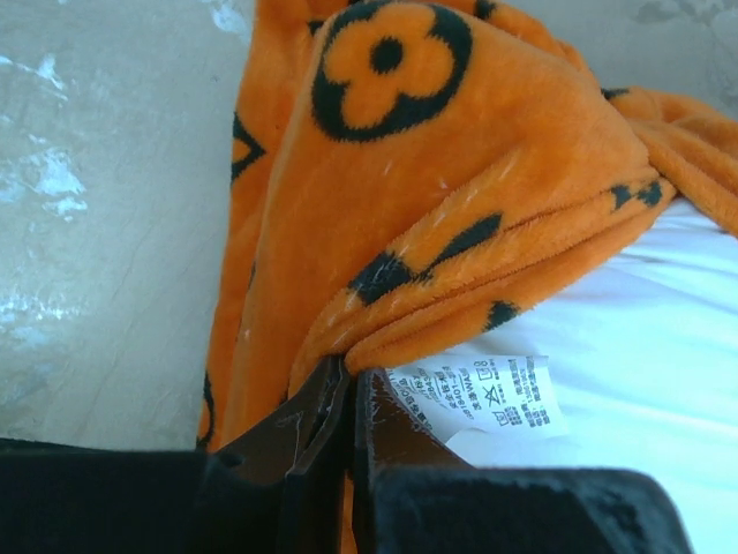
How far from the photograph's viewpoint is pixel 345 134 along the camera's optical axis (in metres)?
0.160

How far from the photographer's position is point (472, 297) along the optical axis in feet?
0.445

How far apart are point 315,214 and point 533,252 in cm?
6.9

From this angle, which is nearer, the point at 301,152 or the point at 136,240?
the point at 301,152

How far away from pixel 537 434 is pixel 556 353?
0.083ft

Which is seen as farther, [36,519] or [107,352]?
[107,352]

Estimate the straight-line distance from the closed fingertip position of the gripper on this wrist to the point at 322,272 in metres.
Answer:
0.031

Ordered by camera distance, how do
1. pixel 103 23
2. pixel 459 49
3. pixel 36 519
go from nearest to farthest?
1. pixel 36 519
2. pixel 459 49
3. pixel 103 23

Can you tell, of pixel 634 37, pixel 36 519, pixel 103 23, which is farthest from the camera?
pixel 634 37

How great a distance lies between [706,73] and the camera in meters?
0.350

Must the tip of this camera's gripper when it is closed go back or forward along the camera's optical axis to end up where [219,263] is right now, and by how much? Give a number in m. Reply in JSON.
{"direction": "forward", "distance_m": 0.142}

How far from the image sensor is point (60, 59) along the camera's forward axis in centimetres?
24.6

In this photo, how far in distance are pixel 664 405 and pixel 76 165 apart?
0.286 meters

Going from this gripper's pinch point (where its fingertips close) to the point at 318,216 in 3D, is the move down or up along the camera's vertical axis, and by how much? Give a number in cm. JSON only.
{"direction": "up", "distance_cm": 4.6}

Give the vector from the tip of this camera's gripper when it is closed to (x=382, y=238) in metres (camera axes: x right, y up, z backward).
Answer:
(0.009, 0.038, -0.002)

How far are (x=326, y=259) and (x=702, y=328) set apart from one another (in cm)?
12.5

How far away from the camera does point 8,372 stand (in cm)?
27.4

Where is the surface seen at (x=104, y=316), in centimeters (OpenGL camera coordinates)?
(-14.9, -2.2, -28.0)

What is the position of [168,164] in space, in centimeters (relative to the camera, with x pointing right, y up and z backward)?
(-10.8, 6.1, -27.0)

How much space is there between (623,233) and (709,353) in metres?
0.056

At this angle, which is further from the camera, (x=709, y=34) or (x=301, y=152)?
(x=709, y=34)

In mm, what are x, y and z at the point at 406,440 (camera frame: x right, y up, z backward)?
(6, -27, -82)

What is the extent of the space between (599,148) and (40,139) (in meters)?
0.259

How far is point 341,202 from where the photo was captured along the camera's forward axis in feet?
0.516

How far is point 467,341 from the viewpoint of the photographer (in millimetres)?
137

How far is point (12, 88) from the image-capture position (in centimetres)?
24.3

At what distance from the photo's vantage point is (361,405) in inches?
3.93
